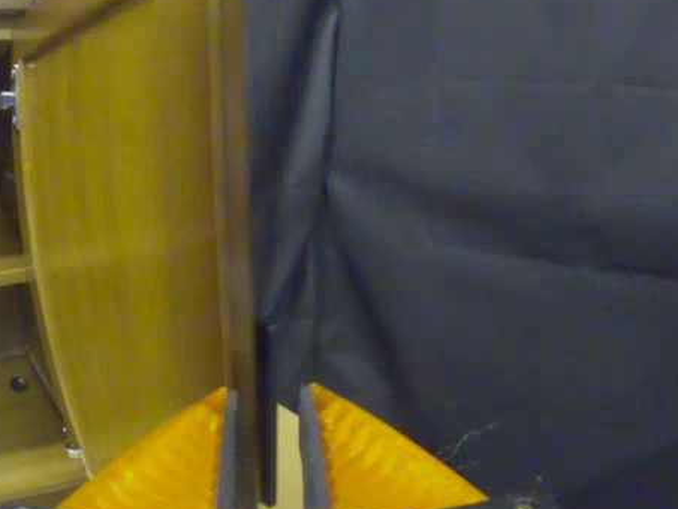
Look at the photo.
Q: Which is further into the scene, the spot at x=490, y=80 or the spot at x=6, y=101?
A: That's the spot at x=490, y=80.
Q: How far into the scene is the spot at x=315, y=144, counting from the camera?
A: 39.7 inches or so.
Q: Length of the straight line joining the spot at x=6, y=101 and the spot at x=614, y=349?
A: Somewhere around 35.4 inches.
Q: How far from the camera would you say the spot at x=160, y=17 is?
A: 4.5 inches from the camera.
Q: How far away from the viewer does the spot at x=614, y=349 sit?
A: It's about 28.2 inches away.
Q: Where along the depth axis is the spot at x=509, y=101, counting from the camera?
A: The camera is 30.1 inches from the spot at x=509, y=101.
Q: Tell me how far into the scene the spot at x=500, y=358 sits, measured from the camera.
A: I'd estimate 33.7 inches.
